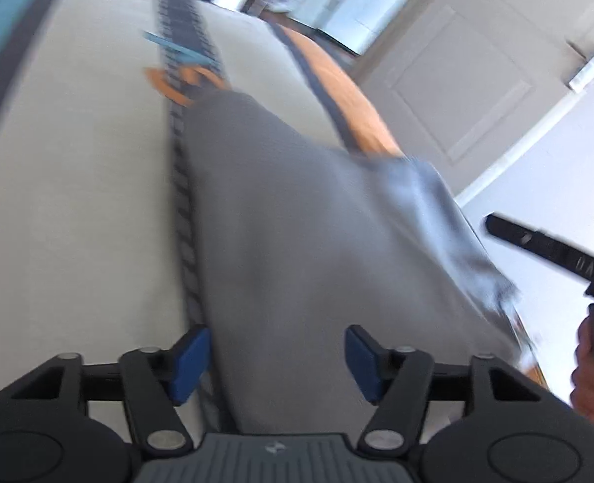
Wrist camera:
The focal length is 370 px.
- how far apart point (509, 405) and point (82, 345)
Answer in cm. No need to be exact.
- 14 cm
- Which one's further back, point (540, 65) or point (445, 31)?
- point (445, 31)
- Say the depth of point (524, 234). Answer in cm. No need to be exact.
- 29 cm
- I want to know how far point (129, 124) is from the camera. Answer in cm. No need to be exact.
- 20 cm
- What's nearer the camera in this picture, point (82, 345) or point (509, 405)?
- point (509, 405)
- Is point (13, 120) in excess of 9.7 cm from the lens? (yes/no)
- yes
